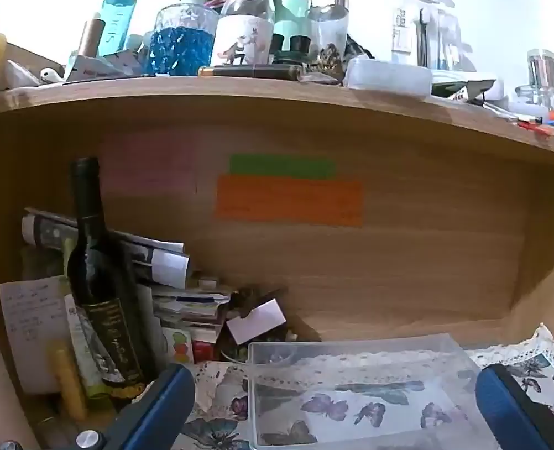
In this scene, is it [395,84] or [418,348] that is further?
[418,348]

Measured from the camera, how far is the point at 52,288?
0.322 metres

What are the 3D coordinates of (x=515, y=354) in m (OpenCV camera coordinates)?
(0.377, 0.200, 0.417)

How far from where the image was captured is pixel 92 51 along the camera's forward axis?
26.9cm

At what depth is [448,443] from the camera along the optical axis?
237mm

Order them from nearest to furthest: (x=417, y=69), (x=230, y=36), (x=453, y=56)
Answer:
(x=417, y=69) → (x=230, y=36) → (x=453, y=56)

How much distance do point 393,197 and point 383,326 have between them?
211 mm

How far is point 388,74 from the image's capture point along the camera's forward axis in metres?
0.219

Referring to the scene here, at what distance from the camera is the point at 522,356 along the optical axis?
0.410 meters

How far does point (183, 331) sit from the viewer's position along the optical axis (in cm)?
36.8

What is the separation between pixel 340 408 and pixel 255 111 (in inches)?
13.54

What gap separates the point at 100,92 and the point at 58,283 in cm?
21.6

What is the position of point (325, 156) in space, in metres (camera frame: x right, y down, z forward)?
(0.066, -0.096, 0.465)

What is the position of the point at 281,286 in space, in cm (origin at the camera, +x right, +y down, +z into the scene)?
(0.6, 9.0, 49.5)

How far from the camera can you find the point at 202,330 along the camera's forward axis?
0.384 meters

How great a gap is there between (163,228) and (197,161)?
0.342 ft

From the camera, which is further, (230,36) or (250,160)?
(250,160)

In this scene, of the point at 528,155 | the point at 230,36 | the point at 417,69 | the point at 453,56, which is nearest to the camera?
the point at 417,69

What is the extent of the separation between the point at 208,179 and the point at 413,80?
313 millimetres

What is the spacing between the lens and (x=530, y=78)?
405mm

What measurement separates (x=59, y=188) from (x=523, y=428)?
56.9 centimetres

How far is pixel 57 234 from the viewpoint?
0.327 metres

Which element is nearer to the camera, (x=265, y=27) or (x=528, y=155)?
(x=265, y=27)
